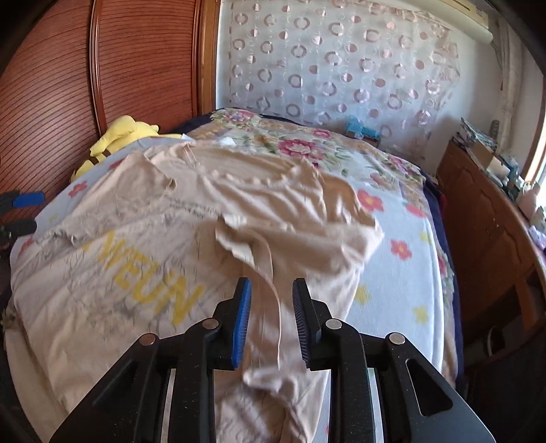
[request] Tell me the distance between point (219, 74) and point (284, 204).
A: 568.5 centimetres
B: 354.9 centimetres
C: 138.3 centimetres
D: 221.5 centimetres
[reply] D: 221.5 centimetres
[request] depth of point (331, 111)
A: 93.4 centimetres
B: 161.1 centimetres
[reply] B: 161.1 centimetres
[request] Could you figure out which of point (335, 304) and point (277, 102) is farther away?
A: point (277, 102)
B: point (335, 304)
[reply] A: point (277, 102)
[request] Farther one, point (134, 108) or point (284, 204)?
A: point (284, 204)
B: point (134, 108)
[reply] B: point (134, 108)
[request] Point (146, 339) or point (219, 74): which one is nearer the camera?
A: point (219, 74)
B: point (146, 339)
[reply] B: point (146, 339)
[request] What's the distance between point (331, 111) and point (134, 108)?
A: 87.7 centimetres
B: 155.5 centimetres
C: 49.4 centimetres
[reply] B: 155.5 centimetres
